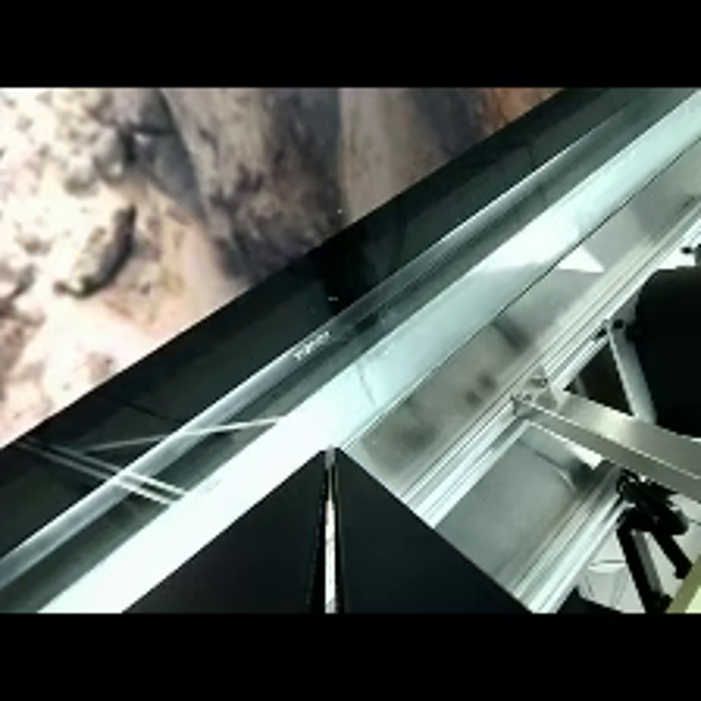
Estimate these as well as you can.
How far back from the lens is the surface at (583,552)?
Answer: About 59.9 cm.
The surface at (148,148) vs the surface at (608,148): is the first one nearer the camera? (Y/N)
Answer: Y.
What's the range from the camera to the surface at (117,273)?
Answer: About 34.8 cm.
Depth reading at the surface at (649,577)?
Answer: About 65.1 cm.
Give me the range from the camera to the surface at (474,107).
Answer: About 50.3 cm.
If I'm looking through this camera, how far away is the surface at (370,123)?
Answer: About 45.1 cm.
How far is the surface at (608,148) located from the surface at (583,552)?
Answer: About 33.6 cm.
